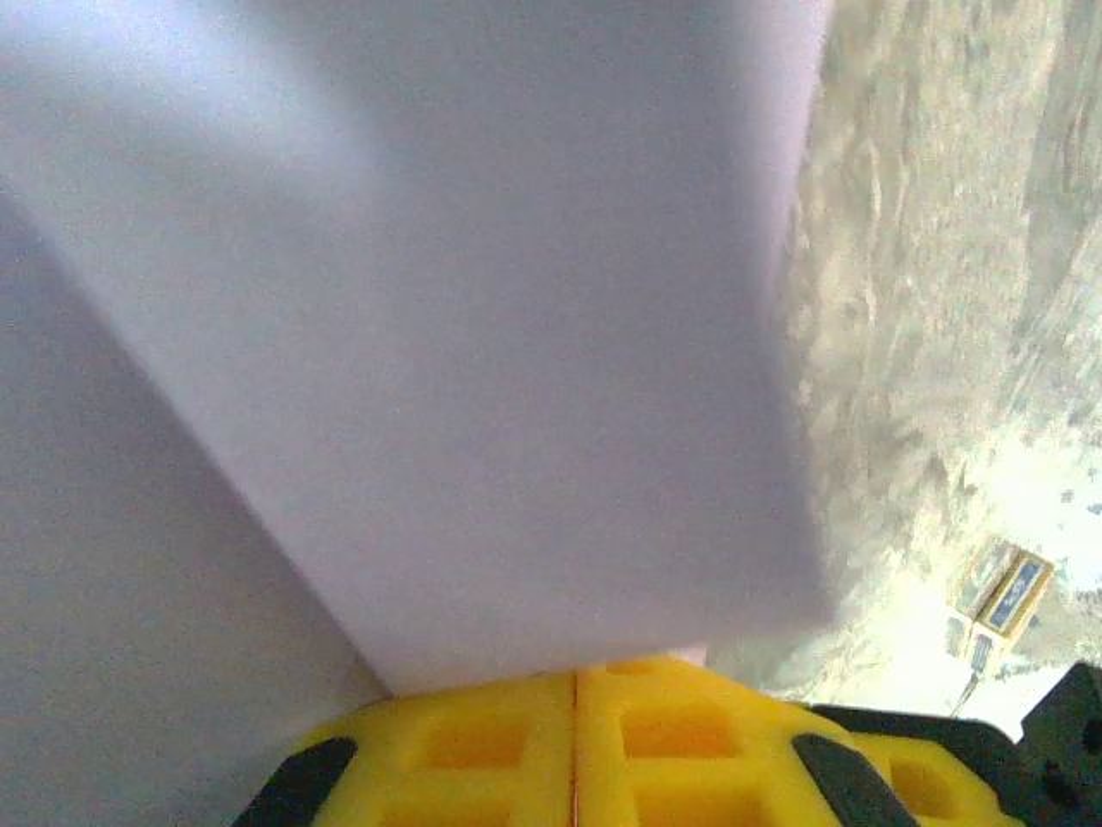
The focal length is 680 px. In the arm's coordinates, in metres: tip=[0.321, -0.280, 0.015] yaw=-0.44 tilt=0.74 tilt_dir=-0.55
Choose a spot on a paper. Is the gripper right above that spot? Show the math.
Paper: pixel (519, 343)
Spot straight below the gripper: (562, 663)
Offset right in the picture ≈ -0.009 m
Offset up in the picture ≈ 0.051 m
Picture right, in the arm's axes = (cos(yaw), sin(yaw)) = (cos(-0.44), sin(-0.44)) = (0.905, -0.426)
Picture up, in the arm's axes = (-sin(yaw), cos(yaw)) = (0.426, 0.905)
Move = offset right * picture right + offset up * picture up = -0.009 * (0.905, -0.426) + 0.051 * (0.426, 0.905) = (0.014, 0.050) m
Target = tip + move = (0.321, -0.280) + (0.014, 0.050) = (0.335, -0.230) m
Distance to move = sqrt(0.014^2 + 0.050^2) = 0.052 m
Lined up (within 0.02 m)? 0.052 >= 0.02, so no
